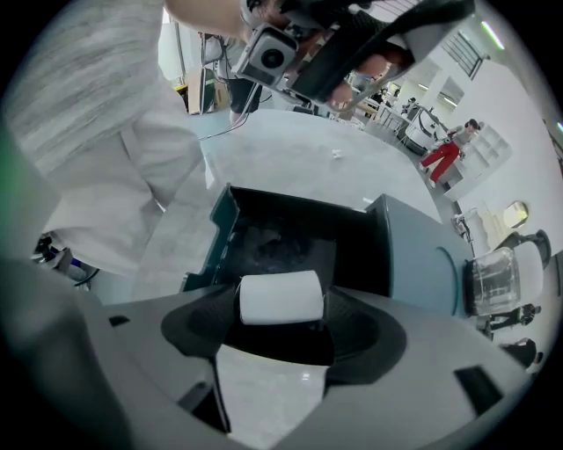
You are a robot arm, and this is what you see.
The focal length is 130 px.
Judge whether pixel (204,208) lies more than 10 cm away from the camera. Yes.
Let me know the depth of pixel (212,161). 24.6 cm.
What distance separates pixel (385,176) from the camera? 28.6 cm.
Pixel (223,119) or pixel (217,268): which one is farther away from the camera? Pixel (223,119).
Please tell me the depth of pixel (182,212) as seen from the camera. 18.7 cm.
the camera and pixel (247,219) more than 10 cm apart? Yes.
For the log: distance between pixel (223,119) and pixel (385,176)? 227.5 cm.
